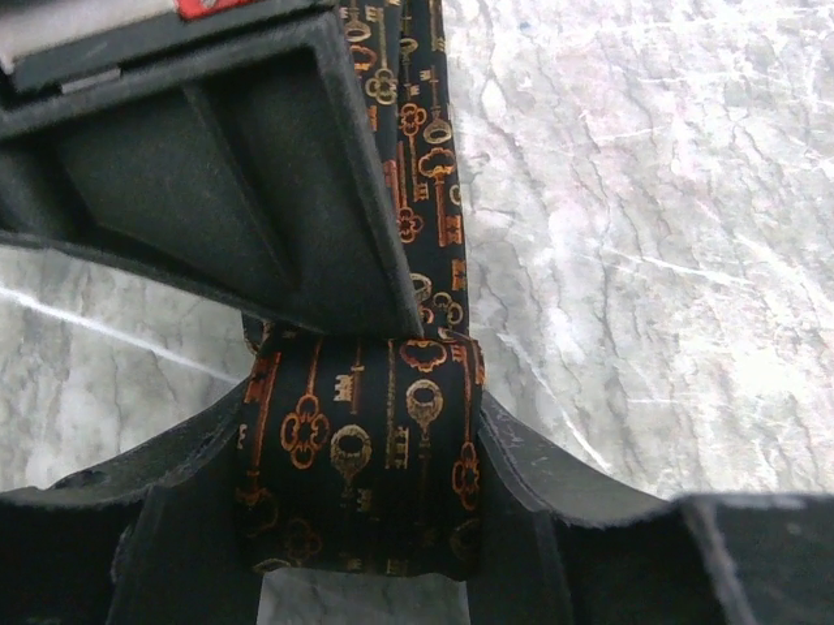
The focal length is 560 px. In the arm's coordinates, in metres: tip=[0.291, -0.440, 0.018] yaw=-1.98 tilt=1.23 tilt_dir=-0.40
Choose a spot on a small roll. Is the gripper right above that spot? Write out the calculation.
Small roll: pixel (359, 469)
Spot straight below the gripper: (371, 381)
Error right in the picture ≈ 0.001 m
Error up in the picture ≈ -0.026 m
Picture right, in the arm's axes = (cos(yaw), sin(yaw)) = (cos(-1.98), sin(-1.98)) = (-0.398, -0.917)
Picture up, in the arm's axes = (-sin(yaw), cos(yaw)) = (0.917, -0.398)
Move = error right × picture right + error up × picture up = 0.001 × (-0.398, -0.917) + (-0.026) × (0.917, -0.398) = (-0.024, 0.009) m
Goal = tip + move = (0.291, -0.440) + (-0.024, 0.009) = (0.267, -0.431) m
Length of the move = √((-0.024)² + 0.009²) = 0.026 m
Lined up (within 0.02 m)? 0.026 ≥ 0.02, so no
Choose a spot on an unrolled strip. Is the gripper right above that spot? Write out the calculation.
Unrolled strip: pixel (433, 156)
Spot straight below the gripper: (371, 381)
Error right in the picture ≈ 0.017 m
Error up in the picture ≈ 0.064 m
Picture right, in the arm's axes = (cos(yaw), sin(yaw)) = (cos(-1.98), sin(-1.98)) = (-0.398, -0.917)
Picture up, in the arm's axes = (-sin(yaw), cos(yaw)) = (0.917, -0.398)
Move = error right × picture right + error up × picture up = 0.017 × (-0.398, -0.917) + 0.064 × (0.917, -0.398) = (0.052, -0.041) m
Goal = tip + move = (0.291, -0.440) + (0.052, -0.041) = (0.343, -0.481) m
Length of the move = √(0.052² + (-0.041)²) = 0.066 m
Lined up (within 0.02 m)? 0.066 ≥ 0.02, so no
